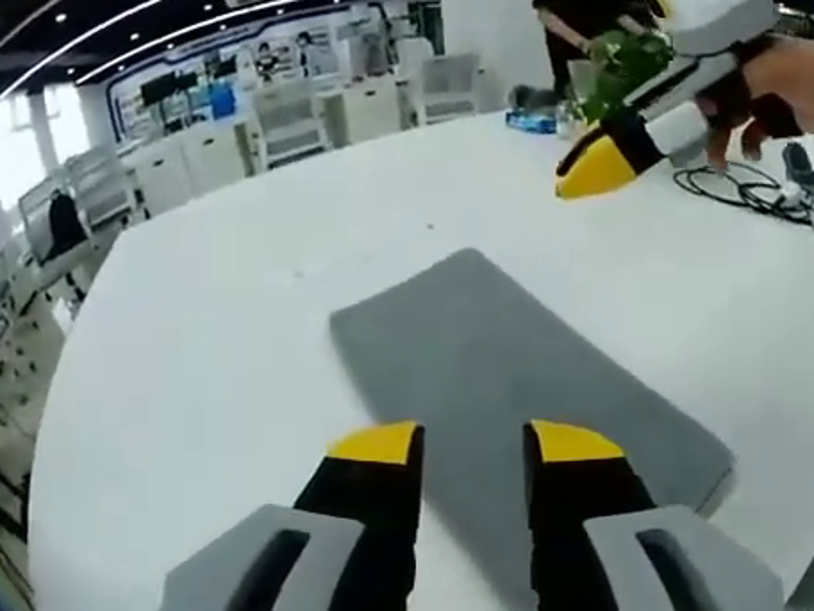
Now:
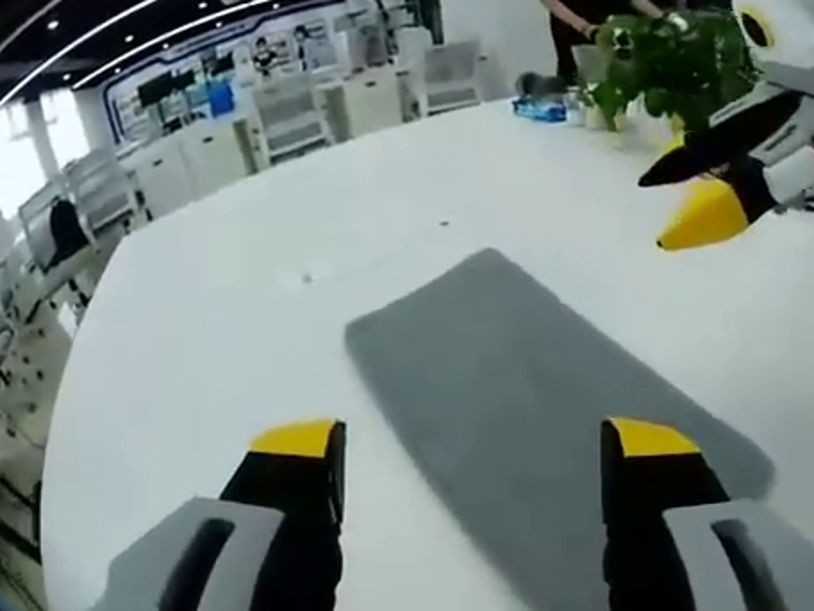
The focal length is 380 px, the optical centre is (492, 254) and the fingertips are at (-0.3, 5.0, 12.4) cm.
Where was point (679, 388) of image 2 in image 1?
[644, 382]
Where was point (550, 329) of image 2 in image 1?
[521, 325]
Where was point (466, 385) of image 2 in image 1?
[439, 373]
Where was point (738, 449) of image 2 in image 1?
[699, 443]
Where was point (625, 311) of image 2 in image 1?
[596, 309]
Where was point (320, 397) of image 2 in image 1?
[307, 389]
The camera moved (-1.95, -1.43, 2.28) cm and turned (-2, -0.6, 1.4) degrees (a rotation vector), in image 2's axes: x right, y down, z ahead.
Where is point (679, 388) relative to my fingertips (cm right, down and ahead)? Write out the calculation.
Same point in image 1: (644, 382)
Lens distortion: too large to triangulate
Depth ≈ 27.5 cm
Right of the camera ≈ 15.6 cm
Down from the camera ≈ 11.2 cm
From the fingertips = (right, down, depth) − fingertips = (15.6, 11.2, 27.5) − (-0.3, 5.0, 12.4) = (15.9, 6.2, 15.1) cm
Between the fingers? no
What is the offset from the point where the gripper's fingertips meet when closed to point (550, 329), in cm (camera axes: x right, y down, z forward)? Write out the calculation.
Same point in image 1: (521, 325)
Lens distortion: small
Without the rotation = (521, 325) rotated by (2, 0.6, -1.4) degrees = (526, 311)
Shift in x = 526 − 550 = -24 px
Pixels from centre = 526 − 492 = 34 px
Depth = (focal length × move right − pixels from centre × move ahead) ÷ shift = (380 × (-1.95) − 34 × 2.28) ÷ (-24) = (-741 − 77.52) ÷ (-24) = -818.52 ÷ (-24) = 34.1 cm
Right of the camera ≈ 5.3 cm
Down from the camera ≈ 6.9 cm
From the fingertips = (right, down, depth) − fingertips = (5.3, 6.9, 34.1) − (-0.3, 5.0, 12.4) = (5.6, 1.9, 21.7) cm
Between the fingers? no
